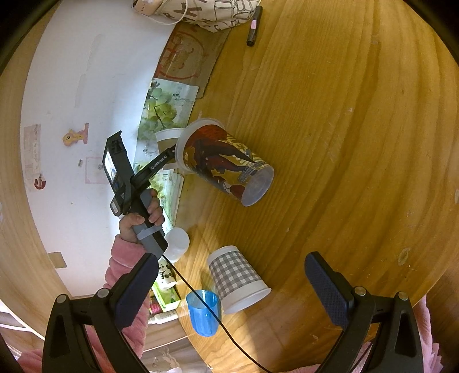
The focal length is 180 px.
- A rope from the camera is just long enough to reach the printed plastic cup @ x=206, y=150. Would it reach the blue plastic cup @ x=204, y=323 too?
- no
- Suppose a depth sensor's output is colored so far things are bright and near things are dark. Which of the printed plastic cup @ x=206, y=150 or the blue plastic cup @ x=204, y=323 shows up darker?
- the printed plastic cup
